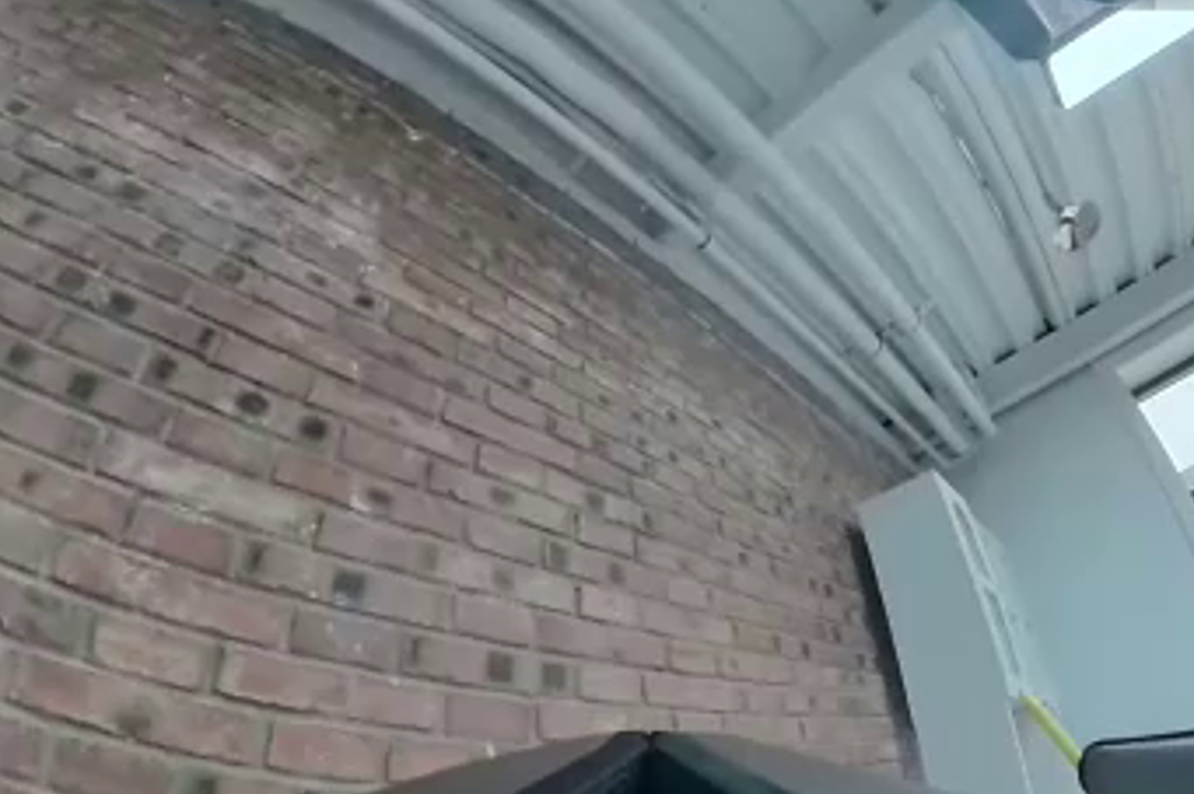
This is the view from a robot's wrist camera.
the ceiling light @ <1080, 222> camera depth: 141.3cm
